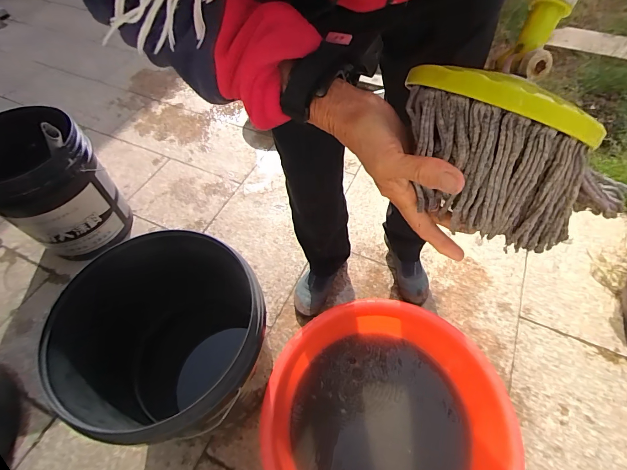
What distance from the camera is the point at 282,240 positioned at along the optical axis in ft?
3.467

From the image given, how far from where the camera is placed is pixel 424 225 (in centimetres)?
28.8

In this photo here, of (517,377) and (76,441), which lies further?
(517,377)

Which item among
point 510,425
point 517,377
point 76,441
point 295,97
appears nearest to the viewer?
point 295,97

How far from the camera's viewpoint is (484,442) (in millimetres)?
645

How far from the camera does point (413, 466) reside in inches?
25.70

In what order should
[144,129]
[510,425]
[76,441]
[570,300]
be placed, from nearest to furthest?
[510,425] → [76,441] → [570,300] → [144,129]

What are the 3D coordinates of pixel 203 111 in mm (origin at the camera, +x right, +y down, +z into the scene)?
(-473, -532, 1416)

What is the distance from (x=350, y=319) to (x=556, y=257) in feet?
2.253

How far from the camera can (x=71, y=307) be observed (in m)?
0.511

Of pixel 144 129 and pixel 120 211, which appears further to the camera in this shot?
pixel 144 129

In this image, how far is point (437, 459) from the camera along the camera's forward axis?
657 mm

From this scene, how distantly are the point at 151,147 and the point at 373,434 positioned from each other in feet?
4.084

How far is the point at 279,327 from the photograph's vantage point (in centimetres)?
86.2

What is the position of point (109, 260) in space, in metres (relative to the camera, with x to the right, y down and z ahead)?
(-0.352, 0.045, 0.570)

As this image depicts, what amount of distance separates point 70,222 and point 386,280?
33.73 inches

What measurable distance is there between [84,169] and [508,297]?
1171 millimetres

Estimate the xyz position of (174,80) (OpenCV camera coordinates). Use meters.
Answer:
(-0.661, -0.732, 1.562)

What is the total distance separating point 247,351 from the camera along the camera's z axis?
47.8cm

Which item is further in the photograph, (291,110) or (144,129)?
(144,129)

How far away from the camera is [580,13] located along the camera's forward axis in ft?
6.033

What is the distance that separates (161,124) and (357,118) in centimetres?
136.3

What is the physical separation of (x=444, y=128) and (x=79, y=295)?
22.44 inches
